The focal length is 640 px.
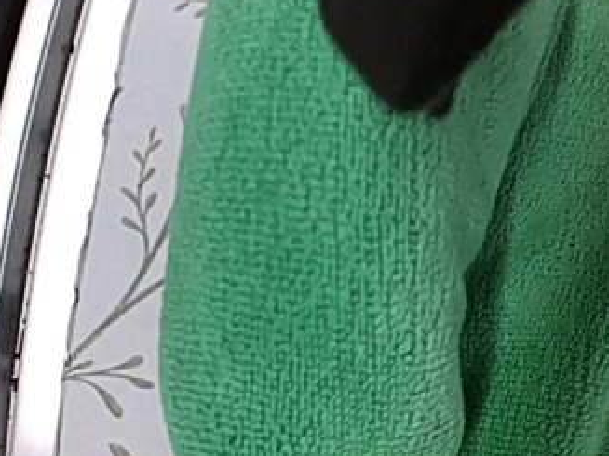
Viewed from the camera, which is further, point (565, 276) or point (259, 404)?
point (565, 276)

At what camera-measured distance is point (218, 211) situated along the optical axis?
2.97 inches

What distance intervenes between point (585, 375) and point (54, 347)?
10.3 centimetres

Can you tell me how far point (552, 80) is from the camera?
11.0 cm

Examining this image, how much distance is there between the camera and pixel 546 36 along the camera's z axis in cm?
10.9

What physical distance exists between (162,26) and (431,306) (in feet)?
0.28

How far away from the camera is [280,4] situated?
0.239ft

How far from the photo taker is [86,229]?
0.405 feet

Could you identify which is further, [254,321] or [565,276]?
[565,276]

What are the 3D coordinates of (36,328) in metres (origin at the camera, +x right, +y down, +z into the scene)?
(-0.057, 0.022, 0.126)

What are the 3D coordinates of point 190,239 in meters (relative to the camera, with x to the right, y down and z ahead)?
(-0.014, 0.001, 0.078)

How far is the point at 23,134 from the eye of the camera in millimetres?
141

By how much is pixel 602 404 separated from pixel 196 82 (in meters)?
0.09

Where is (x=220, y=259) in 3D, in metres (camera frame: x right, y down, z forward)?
(-0.010, 0.004, 0.075)

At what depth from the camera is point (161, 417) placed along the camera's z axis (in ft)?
0.40

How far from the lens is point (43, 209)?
0.12m

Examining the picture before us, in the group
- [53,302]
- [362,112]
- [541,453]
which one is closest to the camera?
[362,112]

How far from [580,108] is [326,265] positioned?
2.63 inches

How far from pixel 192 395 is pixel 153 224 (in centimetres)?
5.5

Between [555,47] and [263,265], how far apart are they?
75 mm

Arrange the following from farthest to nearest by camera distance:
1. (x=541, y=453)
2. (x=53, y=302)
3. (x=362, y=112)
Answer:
(x=53, y=302) > (x=541, y=453) > (x=362, y=112)

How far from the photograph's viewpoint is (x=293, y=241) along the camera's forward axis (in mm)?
73
